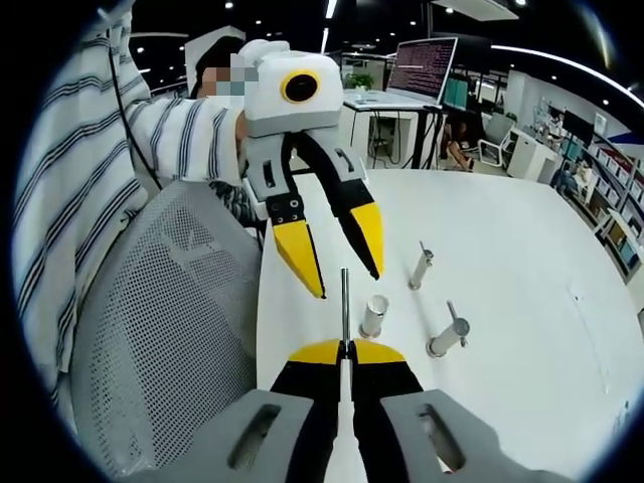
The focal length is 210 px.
- Is distance camera to the spot at (x=475, y=343) smaller than 6 inches?
- no
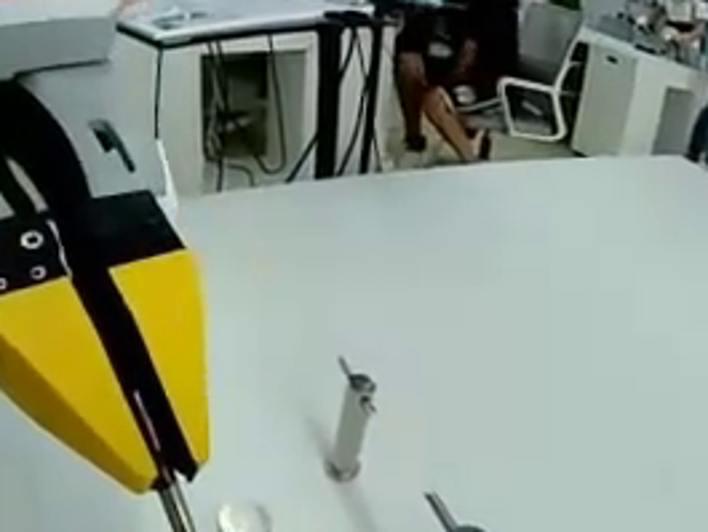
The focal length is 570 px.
- Is distance camera to the spot at (x=492, y=292) smaller than 9 inches?
- no
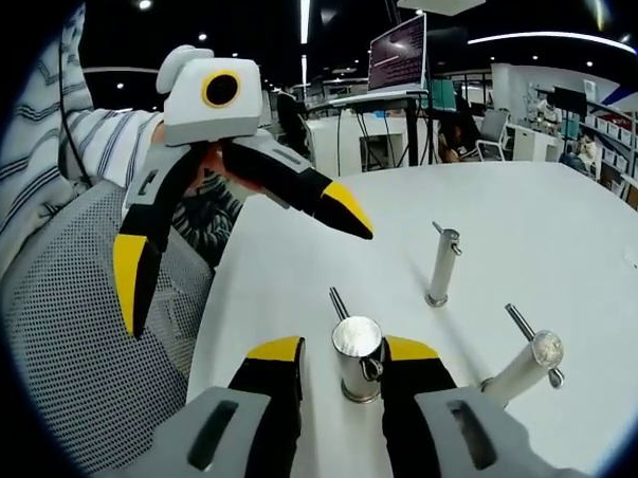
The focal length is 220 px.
- Is distance camera to the spot at (x=322, y=76) smaller than 390 inches?
- yes
